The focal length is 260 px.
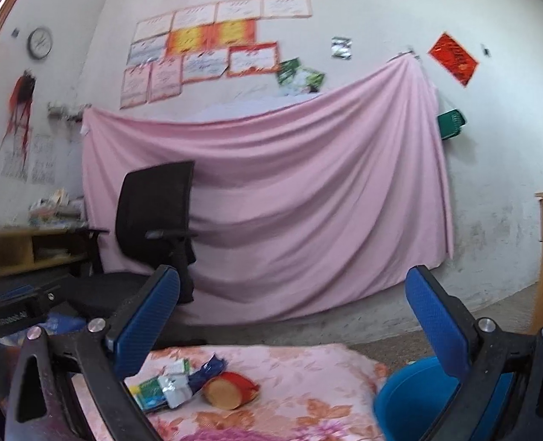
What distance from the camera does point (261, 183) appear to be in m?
1.167

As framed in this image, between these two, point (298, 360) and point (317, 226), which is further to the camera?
point (317, 226)

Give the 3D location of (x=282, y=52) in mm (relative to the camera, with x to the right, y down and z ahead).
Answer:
(46, -881, 1174)

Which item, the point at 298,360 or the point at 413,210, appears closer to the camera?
the point at 298,360

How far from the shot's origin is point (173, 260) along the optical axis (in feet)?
2.672

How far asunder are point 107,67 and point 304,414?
1.893 meters

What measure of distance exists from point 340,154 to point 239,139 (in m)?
0.465

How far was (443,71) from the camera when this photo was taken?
1124 millimetres

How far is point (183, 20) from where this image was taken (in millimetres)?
1193

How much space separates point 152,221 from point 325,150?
838 mm

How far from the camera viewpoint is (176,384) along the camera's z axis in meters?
0.268

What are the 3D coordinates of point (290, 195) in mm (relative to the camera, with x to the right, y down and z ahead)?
(83, -110, 1137)

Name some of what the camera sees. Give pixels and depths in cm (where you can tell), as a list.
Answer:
- red-and-tan tipped-over cup (229, 390): 27.3 cm
- blue plastic basin (413, 405)

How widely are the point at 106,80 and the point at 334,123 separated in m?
1.409

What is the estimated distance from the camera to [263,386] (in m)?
0.334

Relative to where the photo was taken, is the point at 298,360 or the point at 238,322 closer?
the point at 298,360

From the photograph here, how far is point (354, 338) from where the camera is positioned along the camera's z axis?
1.208m

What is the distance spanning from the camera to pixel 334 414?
9.50 inches
